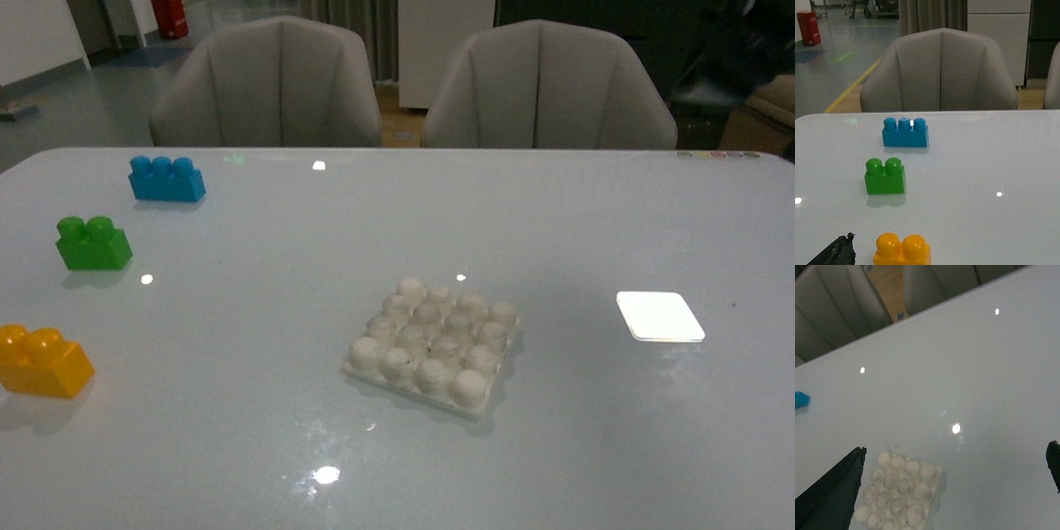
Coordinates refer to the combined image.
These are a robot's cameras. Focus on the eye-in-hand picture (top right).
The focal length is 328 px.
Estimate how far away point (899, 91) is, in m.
1.036
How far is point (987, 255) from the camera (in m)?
0.434
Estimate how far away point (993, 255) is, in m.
0.434
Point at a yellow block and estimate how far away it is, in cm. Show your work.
Location: (902, 258)
Opposite edges: (873, 256), (931, 260)
Apparent size = √((931 − 873)² + (260 − 256)²) = 58 px
True size ≈ 6.7 cm
Distance from the camera = focal length × true size / apparent size = 328 × 6.7 / 58 = 37.9 cm
